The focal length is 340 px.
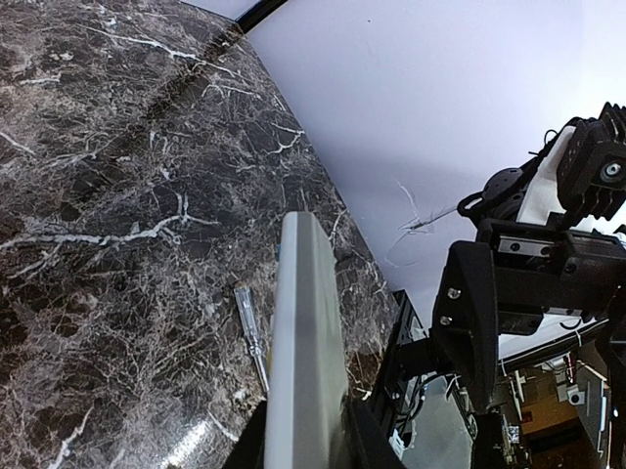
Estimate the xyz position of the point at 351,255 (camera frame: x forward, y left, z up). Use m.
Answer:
(0.580, -0.081, -0.034)

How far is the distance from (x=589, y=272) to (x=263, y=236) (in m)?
0.332

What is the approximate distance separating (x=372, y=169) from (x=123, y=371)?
0.611m

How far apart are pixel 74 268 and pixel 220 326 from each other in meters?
0.138

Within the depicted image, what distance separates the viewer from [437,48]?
0.562 meters

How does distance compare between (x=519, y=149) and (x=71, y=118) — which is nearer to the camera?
(x=71, y=118)

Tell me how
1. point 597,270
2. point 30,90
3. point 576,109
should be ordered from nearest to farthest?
point 597,270
point 30,90
point 576,109

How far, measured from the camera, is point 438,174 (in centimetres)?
64.4

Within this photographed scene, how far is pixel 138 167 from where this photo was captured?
279mm

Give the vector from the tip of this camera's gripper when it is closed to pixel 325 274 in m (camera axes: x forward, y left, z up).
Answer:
(0.026, -0.005, 0.041)

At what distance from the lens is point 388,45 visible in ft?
1.957

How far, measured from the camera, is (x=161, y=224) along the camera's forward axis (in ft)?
0.915

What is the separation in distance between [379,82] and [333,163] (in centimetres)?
20.3

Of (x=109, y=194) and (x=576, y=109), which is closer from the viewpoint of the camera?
(x=109, y=194)

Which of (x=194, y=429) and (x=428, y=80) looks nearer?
(x=194, y=429)

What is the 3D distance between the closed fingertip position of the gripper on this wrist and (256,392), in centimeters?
22.0

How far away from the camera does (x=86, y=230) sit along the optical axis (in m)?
0.214

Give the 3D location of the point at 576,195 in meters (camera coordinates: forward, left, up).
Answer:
(0.119, -0.125, 0.018)

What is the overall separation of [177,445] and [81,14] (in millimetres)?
444

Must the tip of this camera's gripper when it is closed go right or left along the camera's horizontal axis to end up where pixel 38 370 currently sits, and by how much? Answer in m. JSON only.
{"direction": "left", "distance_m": 0.164}

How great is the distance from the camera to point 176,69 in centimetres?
38.1

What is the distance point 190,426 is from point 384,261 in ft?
1.965

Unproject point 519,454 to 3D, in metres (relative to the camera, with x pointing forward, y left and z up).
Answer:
(2.671, -2.420, -2.465)

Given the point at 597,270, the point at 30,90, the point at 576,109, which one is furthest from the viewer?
the point at 576,109

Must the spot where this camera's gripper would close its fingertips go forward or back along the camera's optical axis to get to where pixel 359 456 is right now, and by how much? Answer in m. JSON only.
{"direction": "back", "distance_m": 0.032}

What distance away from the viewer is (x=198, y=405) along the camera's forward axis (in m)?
0.231

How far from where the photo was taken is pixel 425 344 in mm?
522
